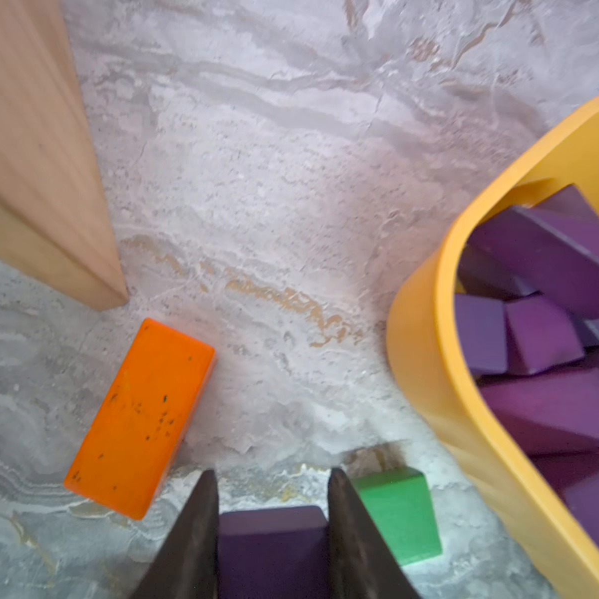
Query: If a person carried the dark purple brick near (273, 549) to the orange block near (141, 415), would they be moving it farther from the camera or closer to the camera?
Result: Farther.
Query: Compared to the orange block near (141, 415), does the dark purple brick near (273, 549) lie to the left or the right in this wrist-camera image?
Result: Right.
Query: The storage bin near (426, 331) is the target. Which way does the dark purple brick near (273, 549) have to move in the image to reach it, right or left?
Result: Right.
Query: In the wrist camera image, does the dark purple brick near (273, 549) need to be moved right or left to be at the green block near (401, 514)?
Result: Right.
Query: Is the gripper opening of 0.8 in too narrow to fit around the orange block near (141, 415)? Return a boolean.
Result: True
